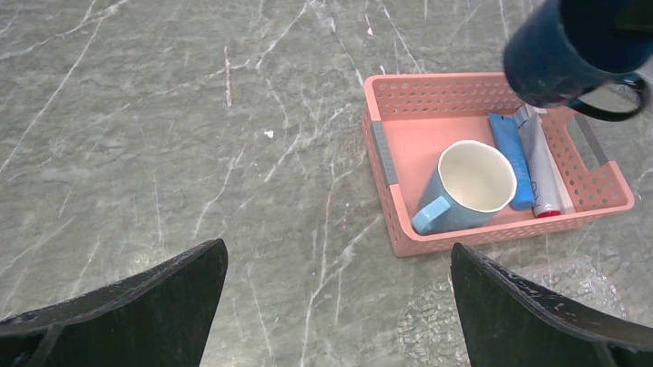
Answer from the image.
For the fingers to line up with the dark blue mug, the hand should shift 16.5 centimeters right.
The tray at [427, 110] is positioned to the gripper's right.
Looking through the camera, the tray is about 53.9 centimeters away.
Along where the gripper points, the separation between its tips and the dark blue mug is 18.8 centimeters.
